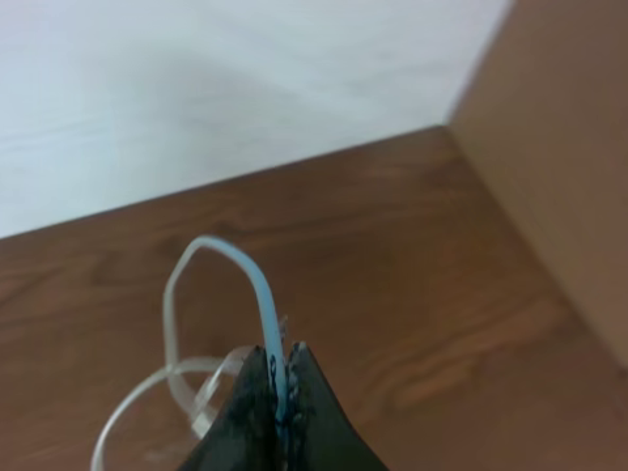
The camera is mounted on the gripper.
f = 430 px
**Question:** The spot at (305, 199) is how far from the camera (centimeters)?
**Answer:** Roughly 60cm from the viewpoint.

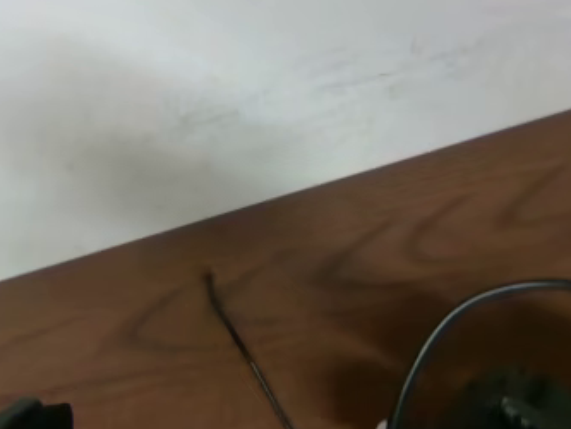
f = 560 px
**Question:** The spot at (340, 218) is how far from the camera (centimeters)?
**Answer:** Roughly 59cm from the viewpoint.

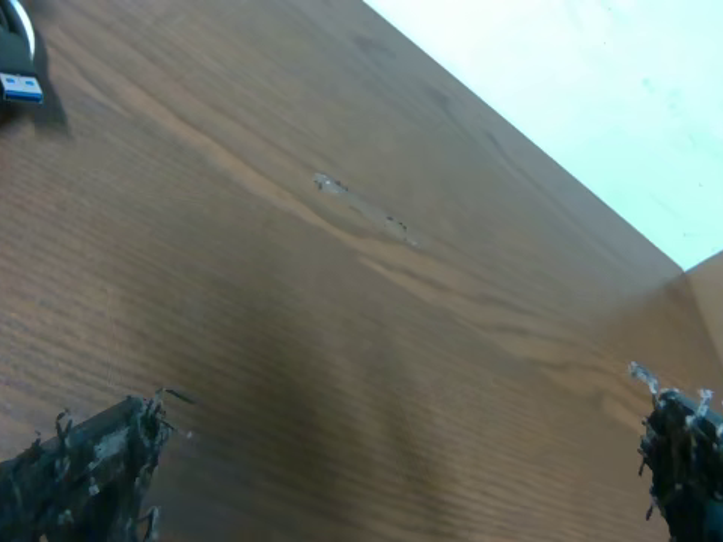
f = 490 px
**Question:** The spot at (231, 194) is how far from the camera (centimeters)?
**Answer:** Roughly 26cm from the viewpoint.

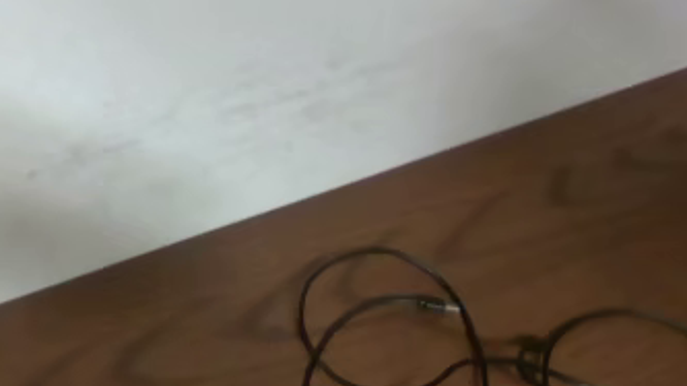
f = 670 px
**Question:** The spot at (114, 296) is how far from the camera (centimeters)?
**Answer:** Roughly 56cm from the viewpoint.

